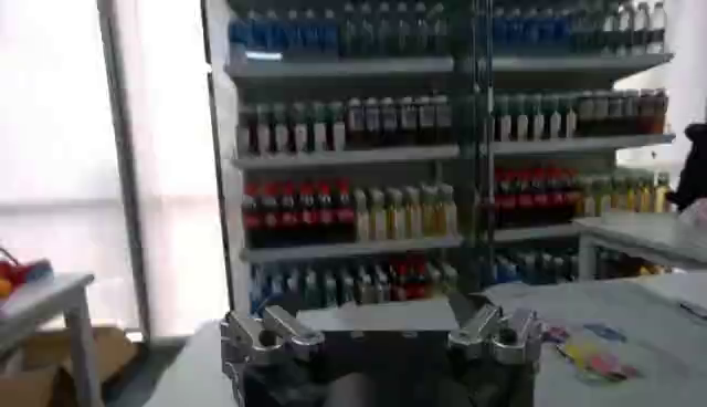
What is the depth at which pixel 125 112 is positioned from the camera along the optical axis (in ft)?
6.058

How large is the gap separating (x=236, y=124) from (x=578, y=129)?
142.7 centimetres

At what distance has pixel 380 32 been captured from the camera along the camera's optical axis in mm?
1405

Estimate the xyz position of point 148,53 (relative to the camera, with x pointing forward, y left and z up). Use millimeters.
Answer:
(1836, 1046, 784)

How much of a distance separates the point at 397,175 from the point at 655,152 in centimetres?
130.3

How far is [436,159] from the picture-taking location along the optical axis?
1680mm

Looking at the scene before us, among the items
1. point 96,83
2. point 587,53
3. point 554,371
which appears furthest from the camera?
point 96,83

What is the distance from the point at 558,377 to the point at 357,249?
100.2 cm

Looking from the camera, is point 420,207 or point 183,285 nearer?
point 420,207

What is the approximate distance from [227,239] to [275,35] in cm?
78.0

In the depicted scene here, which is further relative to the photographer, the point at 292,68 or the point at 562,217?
the point at 562,217

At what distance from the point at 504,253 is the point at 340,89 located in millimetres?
1008

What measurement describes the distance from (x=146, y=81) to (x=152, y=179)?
50.4cm

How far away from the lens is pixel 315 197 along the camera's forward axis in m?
1.380

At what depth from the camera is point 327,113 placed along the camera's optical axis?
55.25 inches

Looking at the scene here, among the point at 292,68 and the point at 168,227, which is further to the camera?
the point at 168,227

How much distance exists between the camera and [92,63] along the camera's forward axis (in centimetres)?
182.3

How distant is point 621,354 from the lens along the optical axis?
18.87 inches

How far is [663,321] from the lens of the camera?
574 mm

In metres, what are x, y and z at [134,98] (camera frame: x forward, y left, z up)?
(1.858, 1.132, 0.560)

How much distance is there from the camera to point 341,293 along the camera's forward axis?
146.6 cm

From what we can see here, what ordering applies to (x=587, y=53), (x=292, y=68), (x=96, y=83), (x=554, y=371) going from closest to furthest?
(x=554, y=371) → (x=292, y=68) → (x=587, y=53) → (x=96, y=83)

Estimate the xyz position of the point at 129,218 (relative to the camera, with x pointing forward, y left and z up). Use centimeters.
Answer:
(189.4, 117.6, -5.3)
